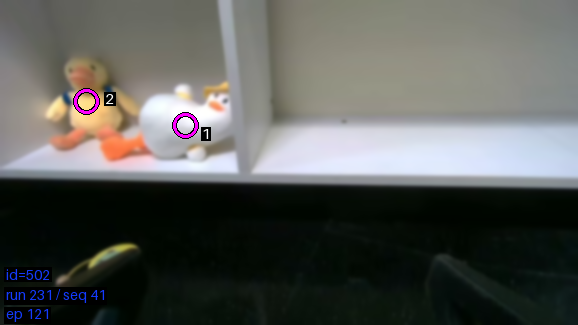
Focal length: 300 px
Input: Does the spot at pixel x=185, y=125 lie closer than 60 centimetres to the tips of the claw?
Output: Yes.
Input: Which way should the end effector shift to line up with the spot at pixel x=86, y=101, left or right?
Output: The answer is left.
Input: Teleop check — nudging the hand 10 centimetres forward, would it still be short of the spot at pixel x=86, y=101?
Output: Yes.
